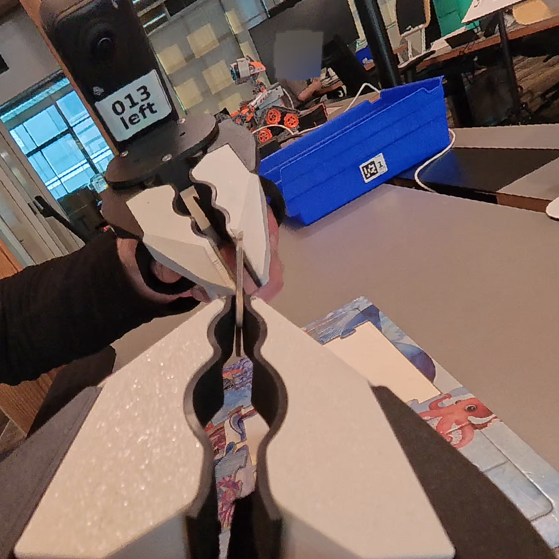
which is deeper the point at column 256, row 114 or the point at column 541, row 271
the point at column 256, row 114
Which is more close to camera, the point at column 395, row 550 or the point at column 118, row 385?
the point at column 395, row 550
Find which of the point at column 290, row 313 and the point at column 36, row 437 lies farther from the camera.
the point at column 290, row 313
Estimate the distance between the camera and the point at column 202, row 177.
approx. 239 mm
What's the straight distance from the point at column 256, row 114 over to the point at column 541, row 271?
approx. 935 mm
